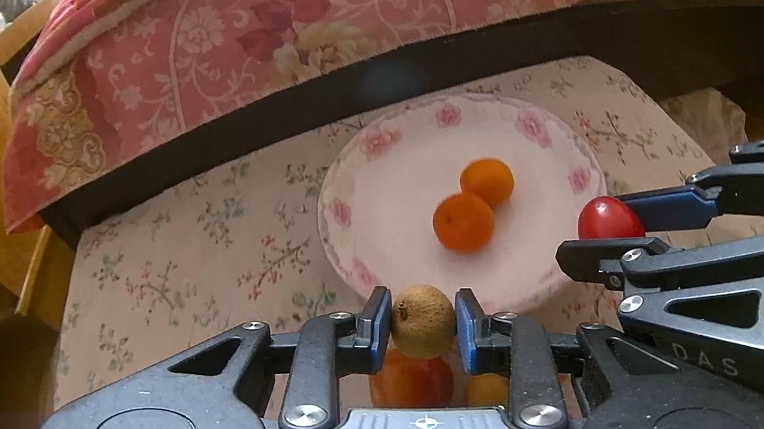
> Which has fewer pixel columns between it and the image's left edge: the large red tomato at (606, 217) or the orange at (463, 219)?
The orange
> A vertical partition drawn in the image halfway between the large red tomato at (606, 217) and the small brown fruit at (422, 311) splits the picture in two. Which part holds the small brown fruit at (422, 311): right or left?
Left
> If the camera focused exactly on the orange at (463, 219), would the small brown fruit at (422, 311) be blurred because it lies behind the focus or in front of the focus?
In front of the focus
